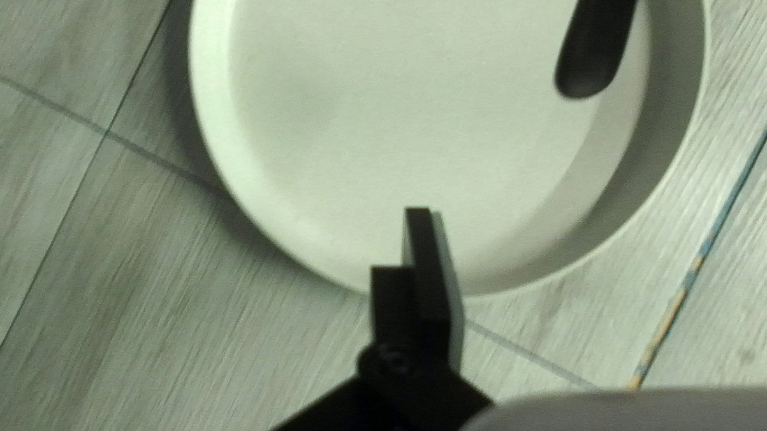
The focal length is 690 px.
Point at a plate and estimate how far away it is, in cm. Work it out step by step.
Location: (384, 4)
Edges: (193, 95), (697, 95)
Span in pixels = 697 - 193 = 504 px
Real span ≈ 24.3 cm
Distance from the camera = focal length × real span / span in pixels = 690 × 24.3 / 504 = 33.3 cm
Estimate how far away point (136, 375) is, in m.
0.373
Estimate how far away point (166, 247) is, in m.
0.370
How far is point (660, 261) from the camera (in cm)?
34.8
